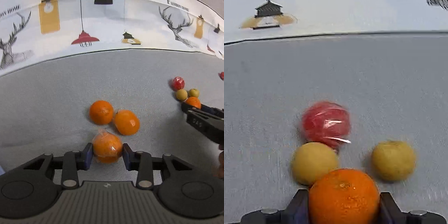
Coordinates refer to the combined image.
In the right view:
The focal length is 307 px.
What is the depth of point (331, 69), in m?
0.261
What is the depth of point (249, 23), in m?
0.324
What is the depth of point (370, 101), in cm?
23.0
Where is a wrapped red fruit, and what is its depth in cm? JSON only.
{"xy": [326, 123], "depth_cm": 18.2}
